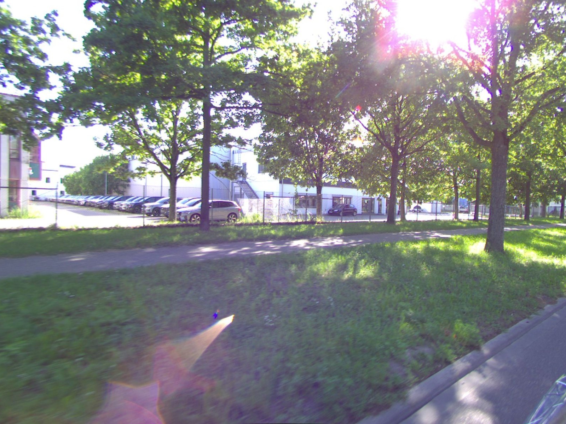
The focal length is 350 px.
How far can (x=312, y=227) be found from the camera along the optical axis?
671 inches

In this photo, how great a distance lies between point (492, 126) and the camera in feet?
33.1

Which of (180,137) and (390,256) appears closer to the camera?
(390,256)

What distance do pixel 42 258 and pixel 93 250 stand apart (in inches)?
43.8

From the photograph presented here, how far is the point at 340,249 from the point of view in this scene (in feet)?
31.3

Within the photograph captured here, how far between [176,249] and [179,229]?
3.95m

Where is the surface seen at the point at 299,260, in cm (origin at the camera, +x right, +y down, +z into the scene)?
(36, 105, 789)

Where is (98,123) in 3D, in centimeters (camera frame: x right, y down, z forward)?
(-791, -368, 1511)

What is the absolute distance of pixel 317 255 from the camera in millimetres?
8585

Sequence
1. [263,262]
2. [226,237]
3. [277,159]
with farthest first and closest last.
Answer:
[277,159] → [226,237] → [263,262]

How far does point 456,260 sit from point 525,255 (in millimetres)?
2765

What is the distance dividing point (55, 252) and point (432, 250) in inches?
383

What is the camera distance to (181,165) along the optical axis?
17.8 meters

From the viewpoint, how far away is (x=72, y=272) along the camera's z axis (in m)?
6.06

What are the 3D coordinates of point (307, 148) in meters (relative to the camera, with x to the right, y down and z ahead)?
(1.53, -3.74, 21.30)

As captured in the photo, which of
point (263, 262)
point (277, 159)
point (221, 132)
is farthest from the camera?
point (277, 159)

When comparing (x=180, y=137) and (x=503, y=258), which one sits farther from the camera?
(x=180, y=137)

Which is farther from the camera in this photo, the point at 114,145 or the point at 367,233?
the point at 114,145

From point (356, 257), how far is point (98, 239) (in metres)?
7.23

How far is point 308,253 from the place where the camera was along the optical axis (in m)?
8.87

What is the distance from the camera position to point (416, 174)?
27351 mm

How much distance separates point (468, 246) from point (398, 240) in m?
2.30

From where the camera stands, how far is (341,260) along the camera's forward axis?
812 cm
